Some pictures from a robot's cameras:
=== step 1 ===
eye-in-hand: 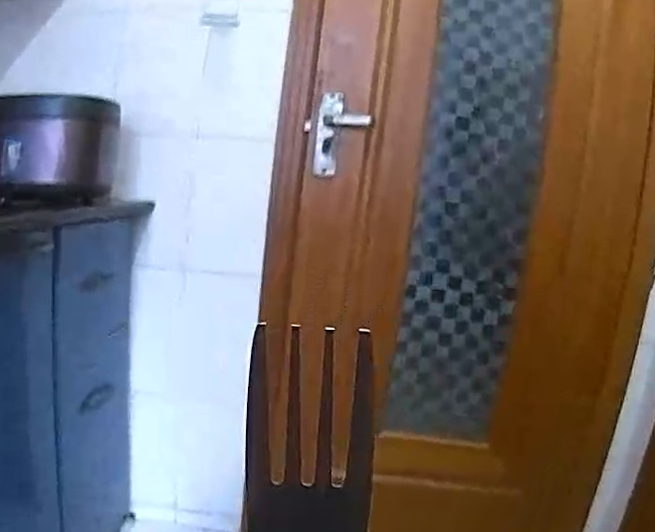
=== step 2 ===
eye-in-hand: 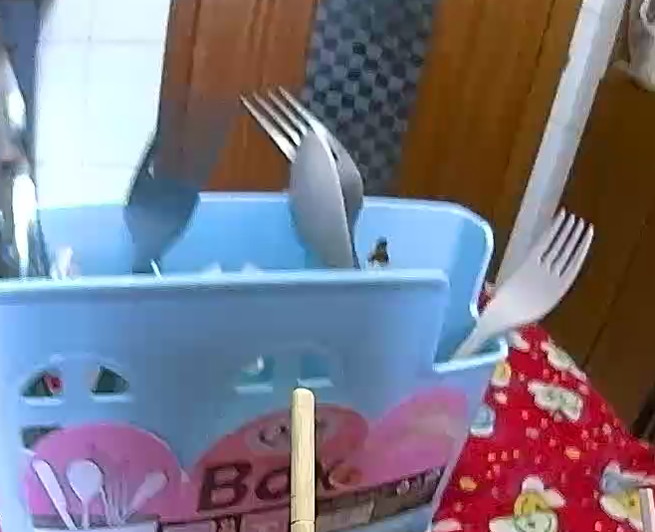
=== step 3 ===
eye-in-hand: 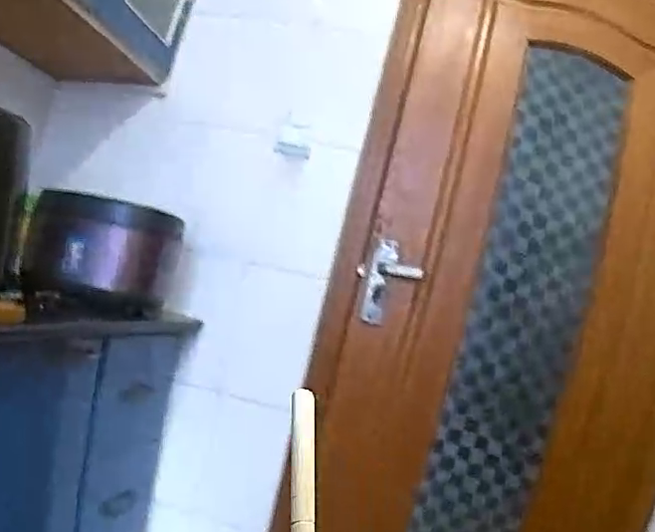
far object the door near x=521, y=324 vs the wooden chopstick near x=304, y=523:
the door
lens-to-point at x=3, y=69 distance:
4.0 ft
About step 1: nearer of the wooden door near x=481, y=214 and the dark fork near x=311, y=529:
the dark fork
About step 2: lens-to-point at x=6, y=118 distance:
0.6 ft
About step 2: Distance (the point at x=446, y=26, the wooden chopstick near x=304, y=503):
4.4 ft
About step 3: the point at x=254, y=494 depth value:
4.3 ft
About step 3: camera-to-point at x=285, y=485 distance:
4.3 ft
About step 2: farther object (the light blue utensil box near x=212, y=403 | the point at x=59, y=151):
the point at x=59, y=151
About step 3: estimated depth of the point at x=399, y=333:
4.2 ft
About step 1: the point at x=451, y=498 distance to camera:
4.5 ft
